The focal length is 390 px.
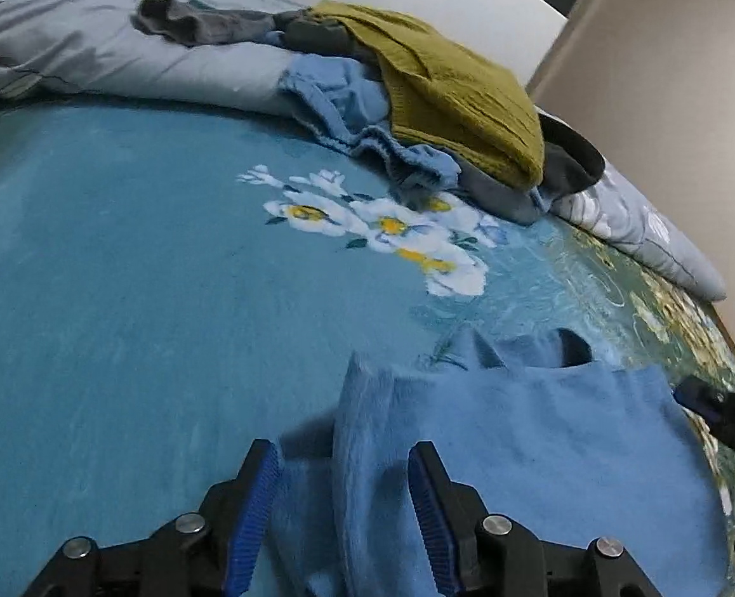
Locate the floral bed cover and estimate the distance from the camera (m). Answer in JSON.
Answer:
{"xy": [79, 313], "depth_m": 0.136}

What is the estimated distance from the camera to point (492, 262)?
30.6cm

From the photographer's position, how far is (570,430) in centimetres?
17.3

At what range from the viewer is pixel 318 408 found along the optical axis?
0.514ft

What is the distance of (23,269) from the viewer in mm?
135

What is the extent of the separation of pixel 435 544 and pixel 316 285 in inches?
6.03

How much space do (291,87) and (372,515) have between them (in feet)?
1.037

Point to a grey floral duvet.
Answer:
[47,28]

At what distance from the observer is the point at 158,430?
0.395ft

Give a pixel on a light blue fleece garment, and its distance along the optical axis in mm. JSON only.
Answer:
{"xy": [523, 472], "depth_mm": 145}

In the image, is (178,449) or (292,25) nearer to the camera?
(178,449)

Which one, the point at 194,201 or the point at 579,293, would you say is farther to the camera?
the point at 579,293

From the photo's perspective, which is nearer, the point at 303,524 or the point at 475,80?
the point at 303,524

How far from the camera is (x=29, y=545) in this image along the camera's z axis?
6.9 cm

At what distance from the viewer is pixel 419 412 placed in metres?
0.143

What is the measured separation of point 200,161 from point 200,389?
181 mm

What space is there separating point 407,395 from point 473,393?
3.5 cm

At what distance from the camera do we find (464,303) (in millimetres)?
253

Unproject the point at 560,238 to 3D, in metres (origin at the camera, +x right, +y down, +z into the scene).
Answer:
(0.229, -0.076, 0.424)

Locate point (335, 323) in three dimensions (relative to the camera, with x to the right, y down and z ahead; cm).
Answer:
(-1.6, 1.2, 19.4)
